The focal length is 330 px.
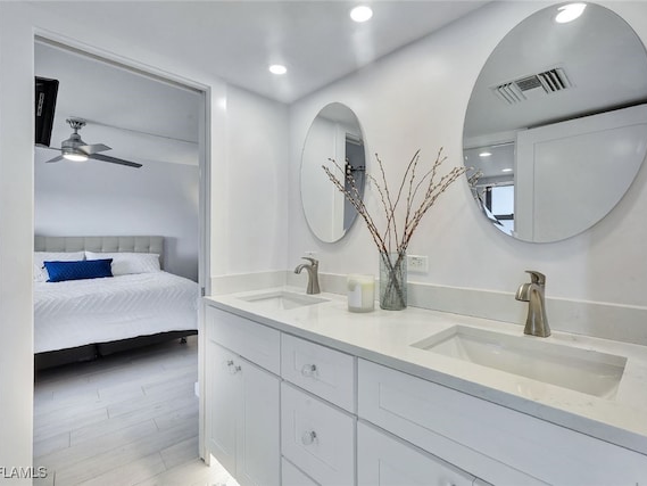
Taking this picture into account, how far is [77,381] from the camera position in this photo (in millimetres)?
2891

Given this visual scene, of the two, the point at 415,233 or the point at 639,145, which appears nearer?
the point at 639,145

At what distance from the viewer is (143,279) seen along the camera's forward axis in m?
4.05

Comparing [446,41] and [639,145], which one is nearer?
[639,145]

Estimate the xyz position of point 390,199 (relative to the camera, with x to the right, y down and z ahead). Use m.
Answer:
(0.35, -0.22, 1.70)

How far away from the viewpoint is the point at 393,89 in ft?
5.49

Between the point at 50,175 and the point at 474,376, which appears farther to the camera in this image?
the point at 50,175

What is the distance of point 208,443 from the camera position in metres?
1.84

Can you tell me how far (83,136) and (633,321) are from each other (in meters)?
4.81

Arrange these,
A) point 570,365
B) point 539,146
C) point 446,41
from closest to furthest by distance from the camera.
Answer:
point 570,365, point 539,146, point 446,41

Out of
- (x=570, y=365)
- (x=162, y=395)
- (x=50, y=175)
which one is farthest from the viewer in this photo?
(x=50, y=175)

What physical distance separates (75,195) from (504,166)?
18.2 feet

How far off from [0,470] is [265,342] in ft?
3.60

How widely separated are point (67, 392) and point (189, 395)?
0.99m

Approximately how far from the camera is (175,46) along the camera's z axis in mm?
1657

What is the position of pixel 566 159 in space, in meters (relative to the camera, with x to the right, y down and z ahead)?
(0.87, -0.30, 1.15)

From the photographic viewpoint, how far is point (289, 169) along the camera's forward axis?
2310mm

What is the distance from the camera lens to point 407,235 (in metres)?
1.60

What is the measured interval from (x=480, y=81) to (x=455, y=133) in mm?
220

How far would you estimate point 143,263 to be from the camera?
15.8 ft

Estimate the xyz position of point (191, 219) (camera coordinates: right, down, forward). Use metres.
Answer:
(-2.21, -0.40, 5.60)

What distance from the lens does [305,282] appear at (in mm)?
2145

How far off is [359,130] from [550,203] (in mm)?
1037
